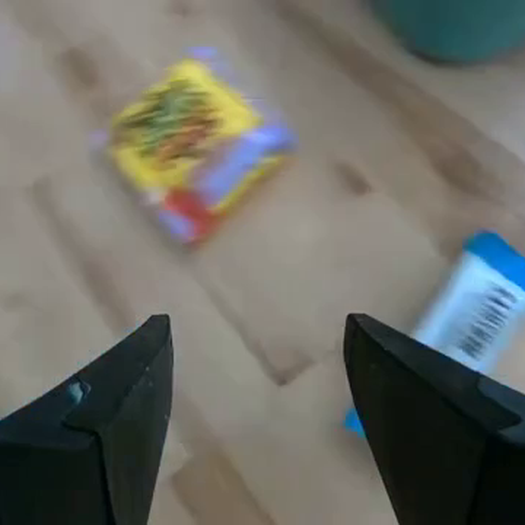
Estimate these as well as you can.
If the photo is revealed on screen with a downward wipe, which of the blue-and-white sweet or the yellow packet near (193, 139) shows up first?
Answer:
the yellow packet
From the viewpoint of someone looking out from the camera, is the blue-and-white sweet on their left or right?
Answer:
right
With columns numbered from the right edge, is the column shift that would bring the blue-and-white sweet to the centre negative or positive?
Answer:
positive
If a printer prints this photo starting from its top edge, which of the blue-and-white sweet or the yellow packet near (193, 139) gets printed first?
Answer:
the yellow packet
